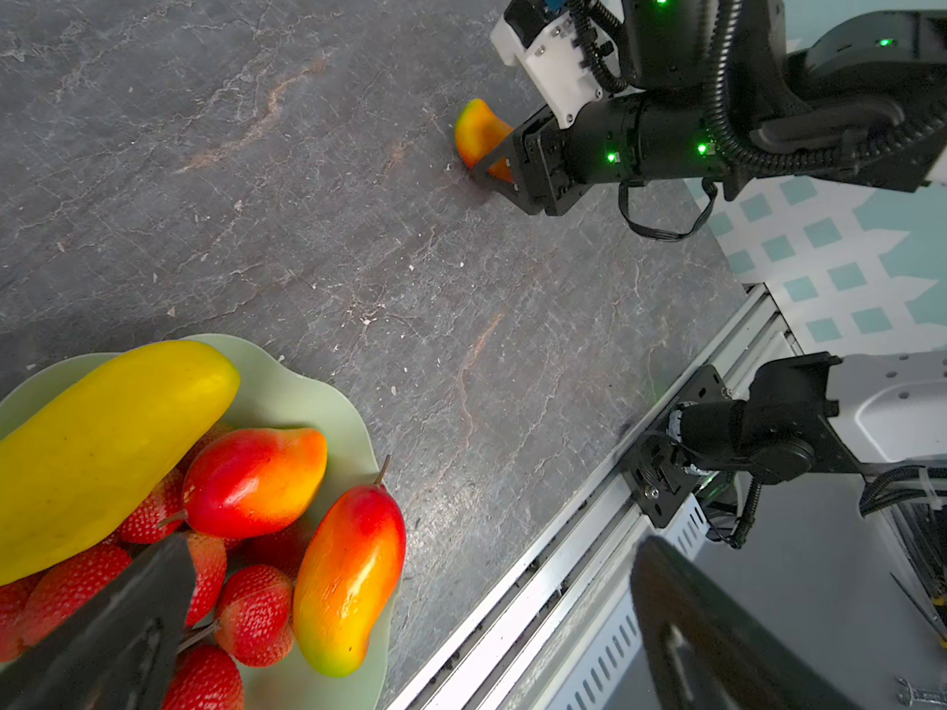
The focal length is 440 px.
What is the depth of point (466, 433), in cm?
36.5
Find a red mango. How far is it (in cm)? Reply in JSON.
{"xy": [255, 478], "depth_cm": 21.3}
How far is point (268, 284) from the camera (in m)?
0.326
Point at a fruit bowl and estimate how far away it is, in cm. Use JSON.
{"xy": [289, 382], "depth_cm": 25.1}
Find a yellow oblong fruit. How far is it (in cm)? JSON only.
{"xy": [76, 463], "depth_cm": 17.0}
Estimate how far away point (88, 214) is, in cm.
28.6
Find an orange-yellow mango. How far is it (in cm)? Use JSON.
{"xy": [352, 579], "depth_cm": 21.2}
